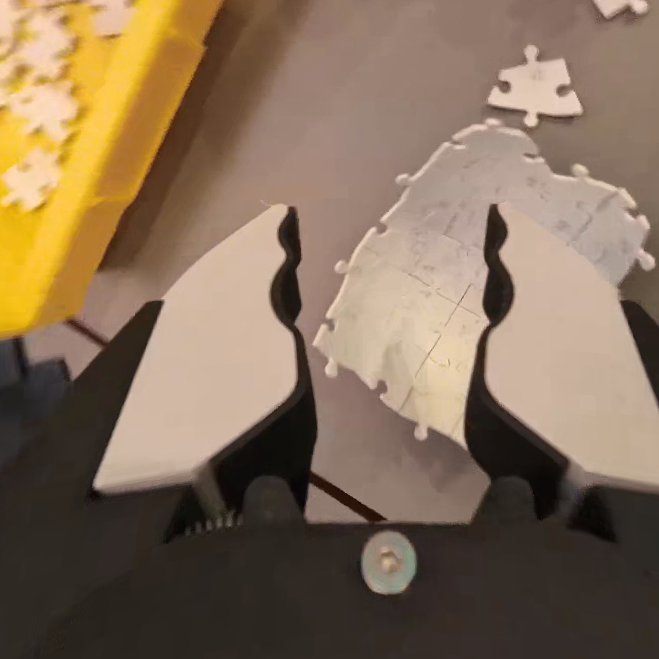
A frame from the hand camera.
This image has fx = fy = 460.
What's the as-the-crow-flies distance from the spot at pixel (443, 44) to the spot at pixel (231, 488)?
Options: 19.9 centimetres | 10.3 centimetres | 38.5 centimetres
19.9 centimetres
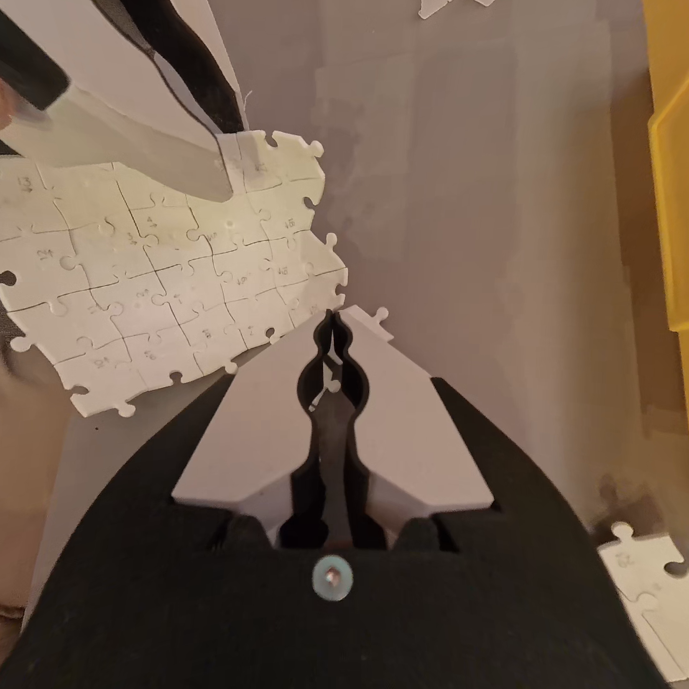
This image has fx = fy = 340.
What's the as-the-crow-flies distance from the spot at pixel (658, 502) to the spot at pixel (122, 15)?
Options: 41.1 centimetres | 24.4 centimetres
24.4 centimetres
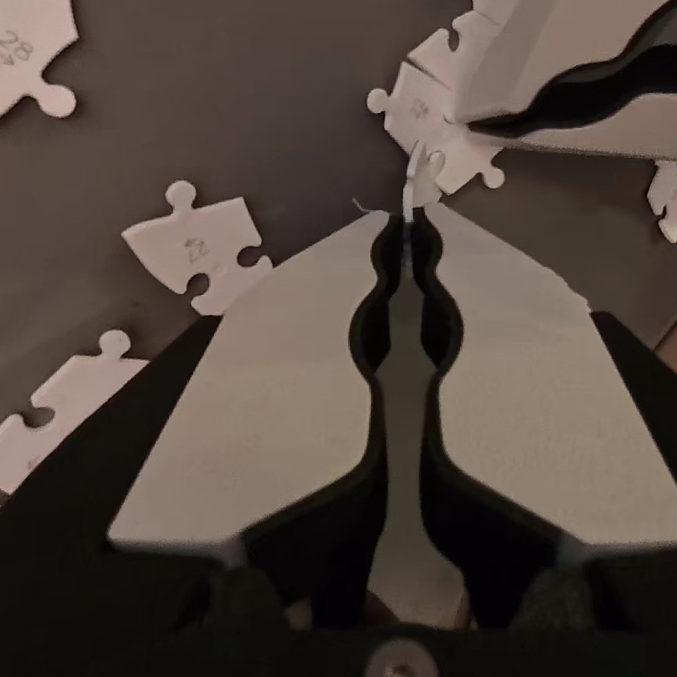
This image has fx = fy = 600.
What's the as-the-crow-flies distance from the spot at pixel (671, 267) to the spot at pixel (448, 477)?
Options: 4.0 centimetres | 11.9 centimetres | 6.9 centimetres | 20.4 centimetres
20.4 centimetres
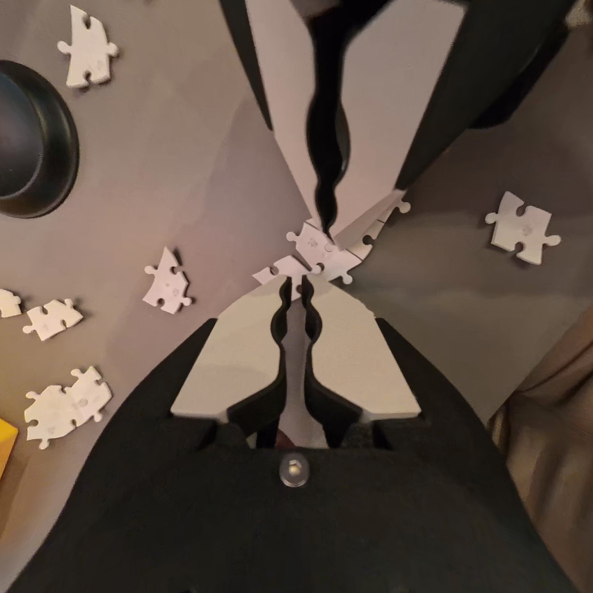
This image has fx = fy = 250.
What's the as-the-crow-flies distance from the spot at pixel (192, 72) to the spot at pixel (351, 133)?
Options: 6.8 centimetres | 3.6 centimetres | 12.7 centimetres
12.7 centimetres
